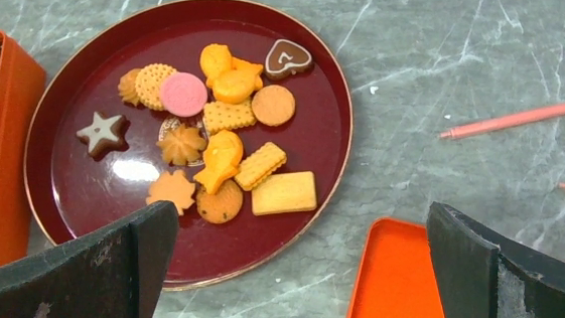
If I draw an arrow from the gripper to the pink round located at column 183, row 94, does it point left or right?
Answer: left
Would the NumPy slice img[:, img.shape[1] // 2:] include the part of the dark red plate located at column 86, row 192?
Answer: no
